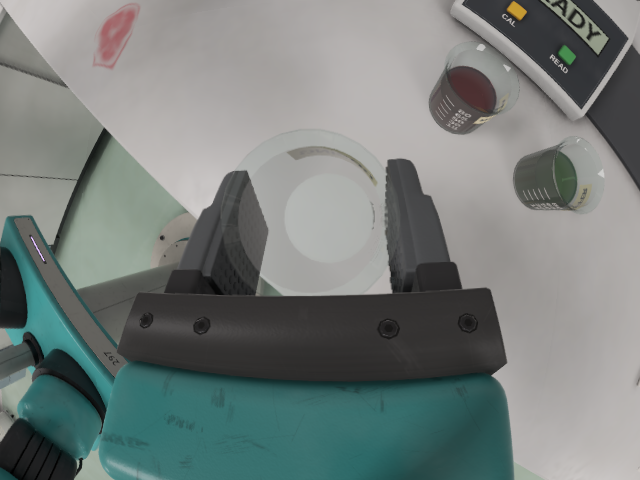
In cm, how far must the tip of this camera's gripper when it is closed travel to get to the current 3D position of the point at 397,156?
14.3

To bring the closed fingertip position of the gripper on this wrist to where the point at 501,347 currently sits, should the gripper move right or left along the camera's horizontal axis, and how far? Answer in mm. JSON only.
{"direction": "right", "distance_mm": 38}

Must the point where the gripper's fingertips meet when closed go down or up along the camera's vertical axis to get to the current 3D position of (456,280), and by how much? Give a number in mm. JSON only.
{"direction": "down", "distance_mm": 28}

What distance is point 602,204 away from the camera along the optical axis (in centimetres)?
21.8

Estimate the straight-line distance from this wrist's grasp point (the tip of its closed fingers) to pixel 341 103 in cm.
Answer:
15.6

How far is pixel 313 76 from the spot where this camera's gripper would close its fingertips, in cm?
17.6

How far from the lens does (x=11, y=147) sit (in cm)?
71.4

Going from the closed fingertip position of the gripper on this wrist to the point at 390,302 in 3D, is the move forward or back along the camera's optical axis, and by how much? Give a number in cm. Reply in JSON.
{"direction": "back", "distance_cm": 6.5}

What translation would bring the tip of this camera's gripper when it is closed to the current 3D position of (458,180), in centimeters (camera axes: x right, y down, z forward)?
(11.9, -3.3, 11.0)

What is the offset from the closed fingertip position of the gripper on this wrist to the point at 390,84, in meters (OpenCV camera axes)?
(0.062, -0.119, 0.110)

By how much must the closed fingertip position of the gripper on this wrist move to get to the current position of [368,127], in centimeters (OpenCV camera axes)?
(4.1, -7.8, 11.7)

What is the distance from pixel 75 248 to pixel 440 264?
1904 millimetres

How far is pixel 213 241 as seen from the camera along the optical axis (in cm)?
9.5

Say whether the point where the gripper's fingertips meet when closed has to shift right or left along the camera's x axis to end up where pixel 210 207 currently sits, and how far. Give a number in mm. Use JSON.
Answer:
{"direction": "left", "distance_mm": 40}

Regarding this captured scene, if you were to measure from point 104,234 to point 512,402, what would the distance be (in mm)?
1696

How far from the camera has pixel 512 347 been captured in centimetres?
24.5

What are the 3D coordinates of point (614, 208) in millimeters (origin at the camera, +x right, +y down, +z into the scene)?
(315, -34, 216)

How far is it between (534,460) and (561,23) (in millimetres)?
492

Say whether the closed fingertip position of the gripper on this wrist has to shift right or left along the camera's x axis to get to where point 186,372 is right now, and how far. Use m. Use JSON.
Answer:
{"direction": "left", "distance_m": 0.031}

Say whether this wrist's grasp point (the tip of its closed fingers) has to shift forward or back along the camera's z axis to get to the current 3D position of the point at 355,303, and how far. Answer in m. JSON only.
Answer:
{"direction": "back", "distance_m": 0.064}
